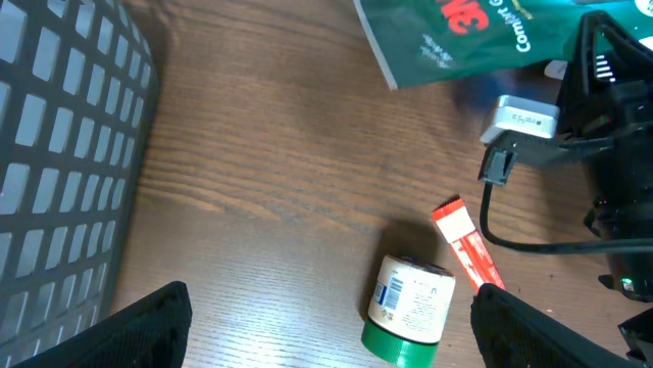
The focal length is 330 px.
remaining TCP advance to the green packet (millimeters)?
218
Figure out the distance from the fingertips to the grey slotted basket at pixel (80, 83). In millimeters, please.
211
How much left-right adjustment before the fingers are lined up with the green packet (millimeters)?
right: 90
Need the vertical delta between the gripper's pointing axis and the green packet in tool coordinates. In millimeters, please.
up: 59
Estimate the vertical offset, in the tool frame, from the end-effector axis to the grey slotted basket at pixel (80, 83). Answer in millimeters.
up: 39
